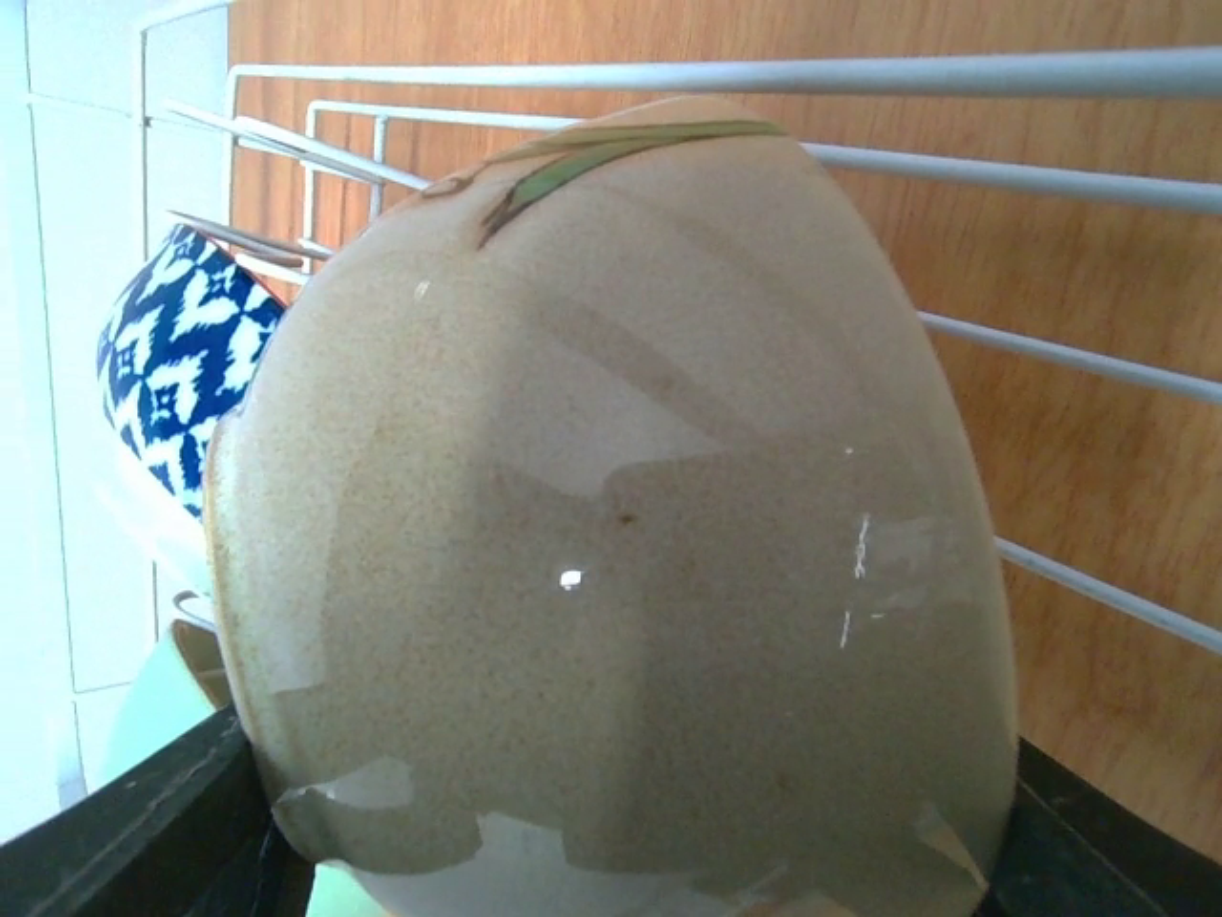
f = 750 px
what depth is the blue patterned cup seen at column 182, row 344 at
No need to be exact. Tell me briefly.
Estimated at 0.15 m.
